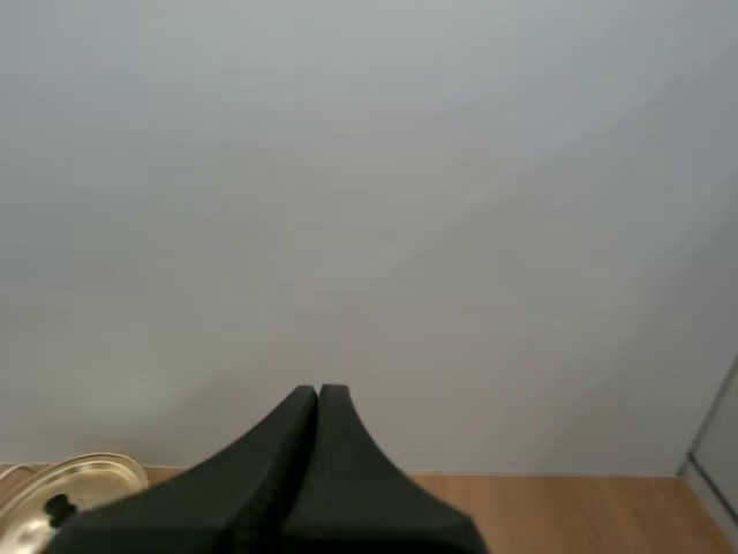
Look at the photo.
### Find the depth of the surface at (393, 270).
Maybe 0.47 m.

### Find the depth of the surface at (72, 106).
Maybe 0.38 m.

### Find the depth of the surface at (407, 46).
Maybe 0.37 m.

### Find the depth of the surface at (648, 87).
Maybe 0.39 m.

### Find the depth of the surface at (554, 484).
Maybe 0.62 m.

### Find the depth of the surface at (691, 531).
Maybe 0.56 m.

